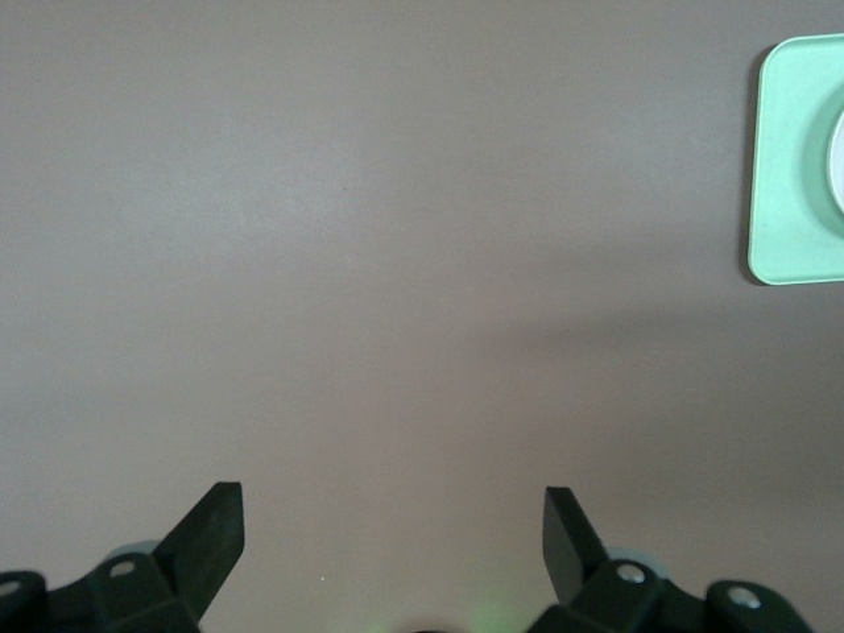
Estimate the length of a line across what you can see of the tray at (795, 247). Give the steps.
Physical span ≈ 26.6 cm
Edges: (795, 38), (795, 282)
Span in pixels = 282 − 38 = 244 px
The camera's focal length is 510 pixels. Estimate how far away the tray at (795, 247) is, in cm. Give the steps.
Distance from the camera = focal length × physical span ÷ span in pixels = 510 × 26.6 ÷ 244 = 55.6 cm
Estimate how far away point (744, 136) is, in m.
0.569
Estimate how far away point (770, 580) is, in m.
0.670
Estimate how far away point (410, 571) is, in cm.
67.3
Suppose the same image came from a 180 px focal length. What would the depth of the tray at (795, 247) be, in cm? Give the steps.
Distance from the camera = focal length × physical span ÷ span in pixels = 180 × 26.6 ÷ 244 = 19.6 cm
